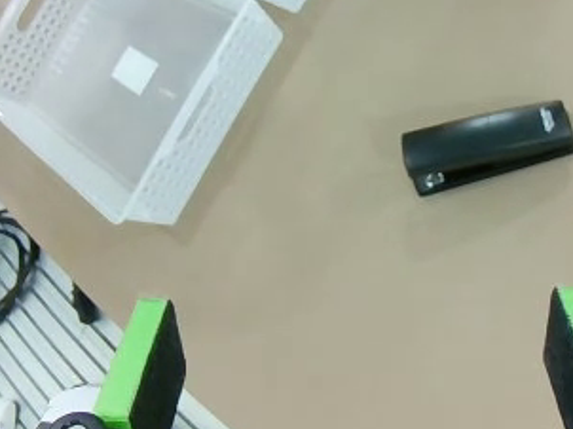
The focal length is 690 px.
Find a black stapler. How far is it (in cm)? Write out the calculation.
Position in the image: (448, 156)
Edge pixels: (407, 166), (570, 121)
Apparent size = √((570 - 407)² + (166 - 121)²) = 169 px
Actual size ≈ 11.3 cm
Distance from the camera = focal length · actual size / apparent size = 690 · 11.3 / 169 = 46.1 cm
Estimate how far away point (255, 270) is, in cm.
53.2
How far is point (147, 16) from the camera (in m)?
0.666
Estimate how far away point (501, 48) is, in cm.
51.1
